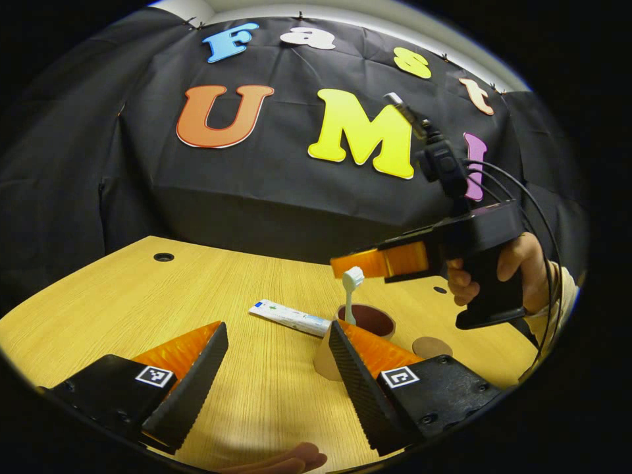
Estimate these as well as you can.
<question>Measured from the camera, is the round brown coaster at (431, 346) farther than the wooden table at (140, 303)?
A) No B) Yes</question>
<answer>B</answer>
<question>Measured from the camera, is the beige cup at (368, 320) farther than point (340, 205)?
A) No B) Yes</question>
<answer>A</answer>
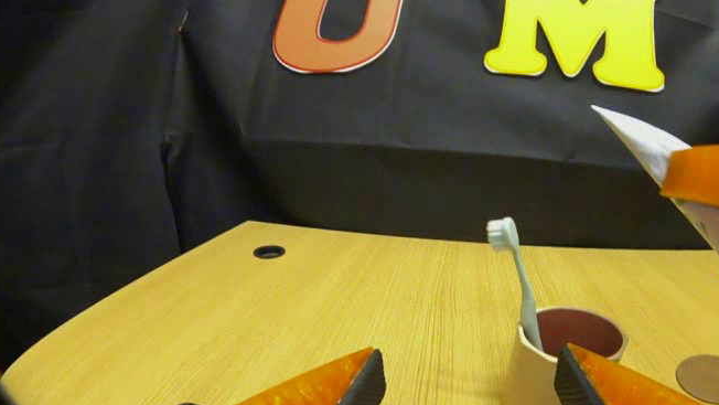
<question>Measured from the camera, is the cream cup at (534, 379) farther than point (438, 334)?
A) No B) Yes</question>
<answer>A</answer>
<question>Measured from the camera, is the pale toothbrush at (529, 316) farther than point (495, 365)?
A) No B) Yes</question>
<answer>A</answer>
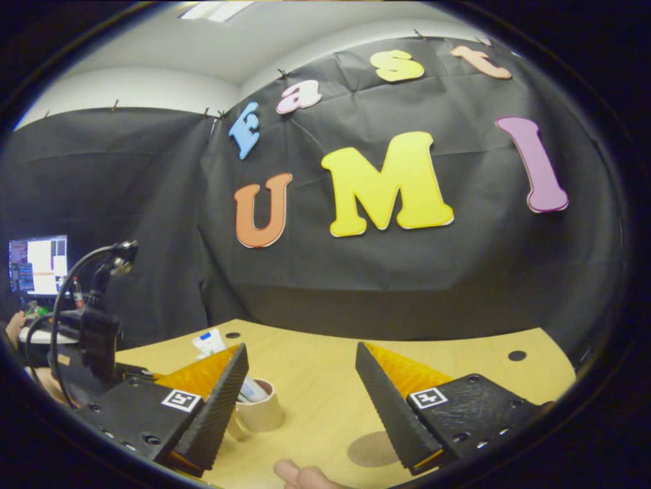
<question>Measured from the camera, is the cup at (261, 407) farther than point (302, 183)?
A) Yes B) No</question>
<answer>B</answer>
<question>Measured from the camera, is point (260, 142) farther than point (344, 173)?
A) Yes B) No</question>
<answer>A</answer>
